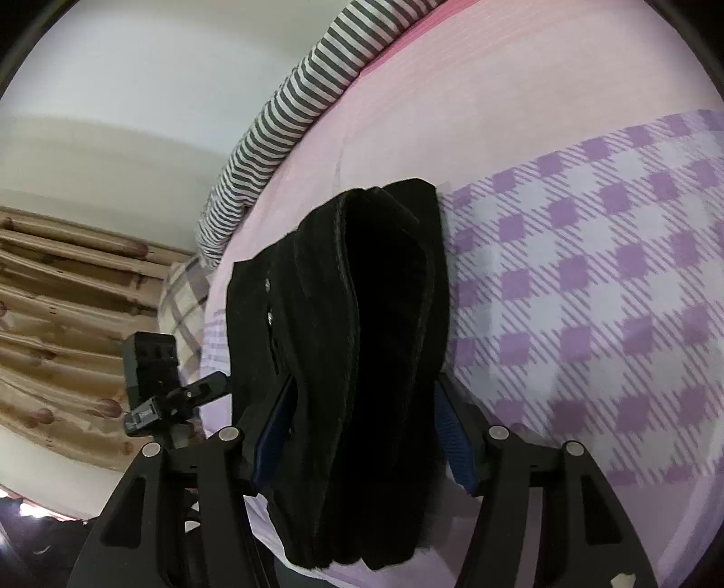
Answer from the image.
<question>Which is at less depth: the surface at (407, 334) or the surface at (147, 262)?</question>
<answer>the surface at (407, 334)</answer>
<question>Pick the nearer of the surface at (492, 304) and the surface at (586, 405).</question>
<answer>the surface at (586, 405)</answer>
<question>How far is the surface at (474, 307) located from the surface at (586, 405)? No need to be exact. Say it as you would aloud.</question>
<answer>six centimetres</answer>
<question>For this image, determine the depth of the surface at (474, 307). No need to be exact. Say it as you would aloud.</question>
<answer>eleven centimetres</answer>
